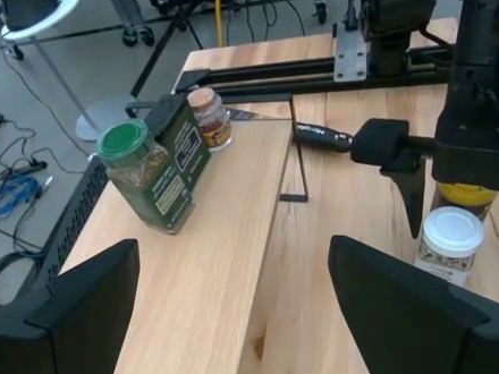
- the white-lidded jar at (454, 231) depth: 0.313 meters
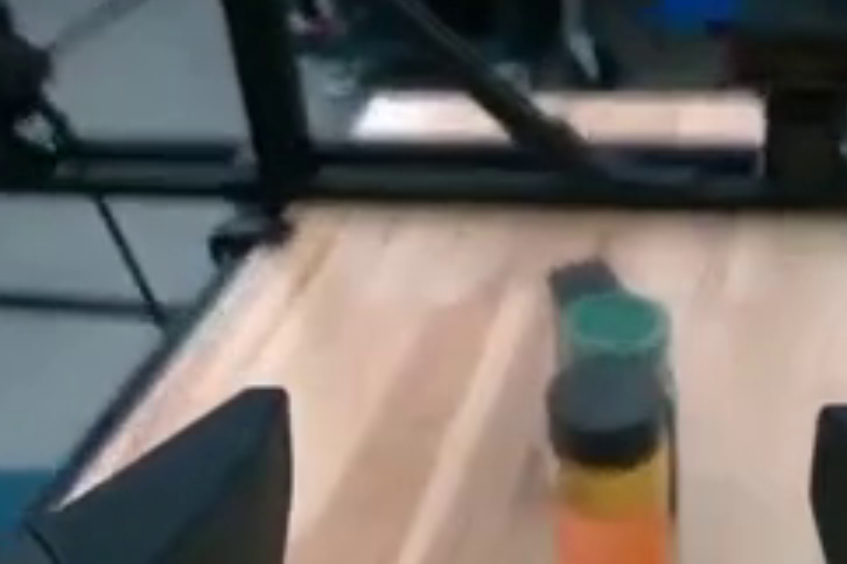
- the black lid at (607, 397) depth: 0.430 meters
